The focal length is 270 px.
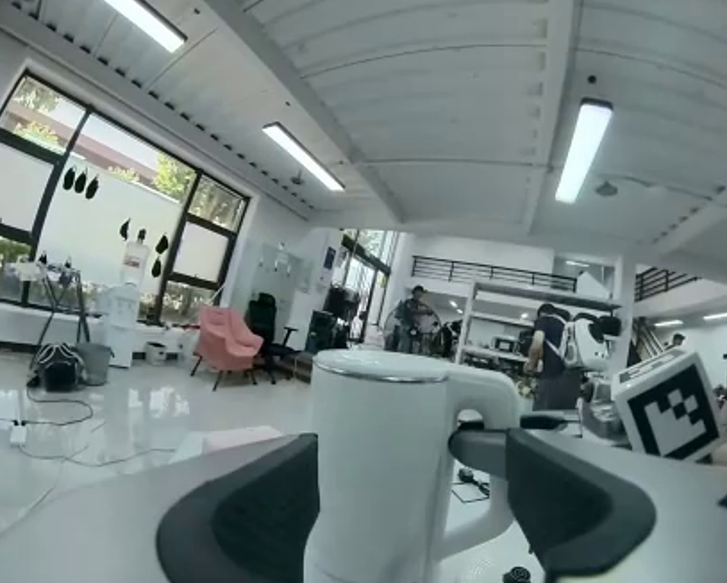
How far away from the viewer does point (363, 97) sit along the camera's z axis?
204.4cm

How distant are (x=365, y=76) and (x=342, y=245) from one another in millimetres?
3473

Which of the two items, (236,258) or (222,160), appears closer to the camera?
(222,160)

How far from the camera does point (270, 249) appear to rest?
12.825ft

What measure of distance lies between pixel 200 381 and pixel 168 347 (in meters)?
0.792

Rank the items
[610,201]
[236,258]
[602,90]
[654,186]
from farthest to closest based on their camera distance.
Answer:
1. [236,258]
2. [610,201]
3. [654,186]
4. [602,90]

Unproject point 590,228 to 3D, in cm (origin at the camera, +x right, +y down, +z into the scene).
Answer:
(290.0, -88.8, 271.4)

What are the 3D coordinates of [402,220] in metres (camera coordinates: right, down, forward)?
(0.588, -1.102, 4.092)

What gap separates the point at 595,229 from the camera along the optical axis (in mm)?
2688

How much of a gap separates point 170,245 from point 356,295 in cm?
314.9

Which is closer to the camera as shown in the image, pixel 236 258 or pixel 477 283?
pixel 477 283

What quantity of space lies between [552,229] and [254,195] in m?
4.403

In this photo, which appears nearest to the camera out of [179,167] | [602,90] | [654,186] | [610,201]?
[602,90]

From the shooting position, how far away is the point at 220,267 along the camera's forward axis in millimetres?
4016

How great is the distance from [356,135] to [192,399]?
9.911ft

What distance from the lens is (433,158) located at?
260.0 cm

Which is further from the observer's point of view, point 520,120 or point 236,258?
point 236,258

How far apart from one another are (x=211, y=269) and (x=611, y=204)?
5266mm

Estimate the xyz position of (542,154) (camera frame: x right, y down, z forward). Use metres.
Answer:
(1.406, -1.156, 1.776)

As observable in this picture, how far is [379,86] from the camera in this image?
1.881 metres

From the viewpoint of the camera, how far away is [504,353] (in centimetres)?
268.4

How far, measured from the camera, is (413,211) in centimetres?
402.6

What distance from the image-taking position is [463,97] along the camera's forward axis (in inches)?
67.70
